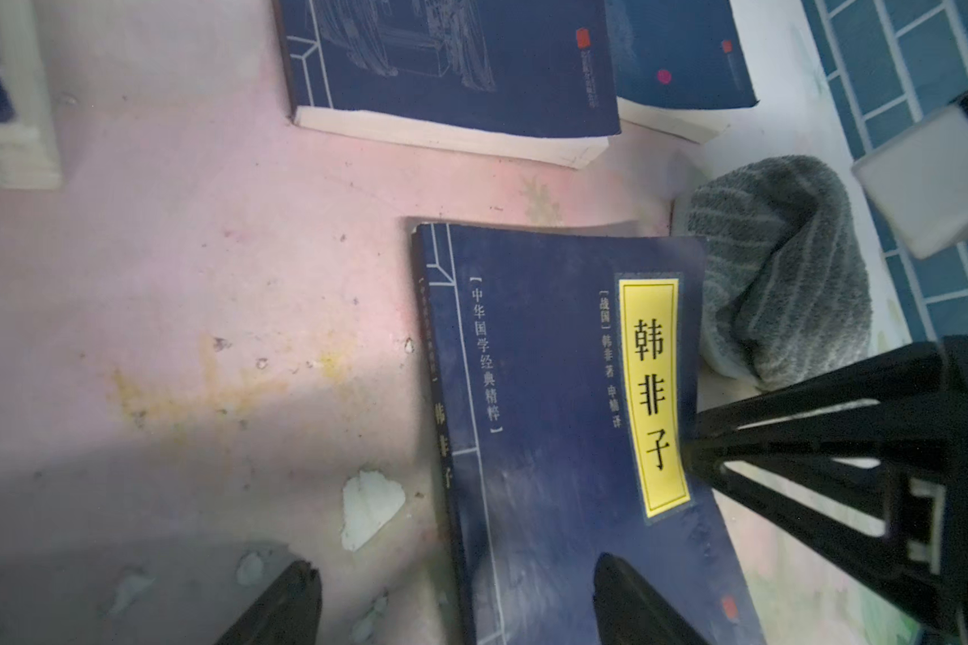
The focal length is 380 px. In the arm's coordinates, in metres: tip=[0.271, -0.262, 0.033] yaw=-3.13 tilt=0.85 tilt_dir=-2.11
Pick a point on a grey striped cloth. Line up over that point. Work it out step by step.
Grey striped cloth: pixel (779, 267)
Where the gripper would land: (423, 546)
Gap right in the image ≈ 0.185 m
Gap up in the image ≈ 0.110 m
Image right, in the arm's axes = (cos(yaw), sin(yaw)) = (cos(-3.13), sin(-3.13)) = (-1.000, -0.012)
Image up, in the arm's axes = (-sin(yaw), cos(yaw)) = (0.012, -1.000)
Move = gap right · image right + gap up · image up = 0.185 · (-1.000, -0.012) + 0.110 · (0.012, -1.000) = (-0.184, -0.112) m
Goal = tip + move = (0.271, -0.262) + (-0.184, -0.112) = (0.087, -0.374) m
Distance to move = √((-0.184)² + (-0.112)²) = 0.215 m
Lined up before the move (within 0.02 m)? 0.215 ≥ 0.02, so no
